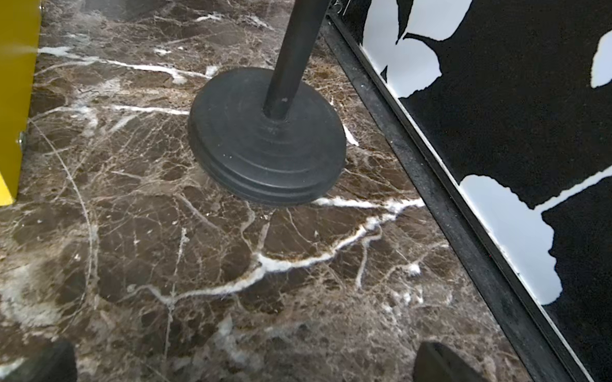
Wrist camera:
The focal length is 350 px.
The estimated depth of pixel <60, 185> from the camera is 169 millimeters.
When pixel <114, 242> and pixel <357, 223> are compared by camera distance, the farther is pixel <357, 223>.
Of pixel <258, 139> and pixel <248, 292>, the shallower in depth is pixel <248, 292>.
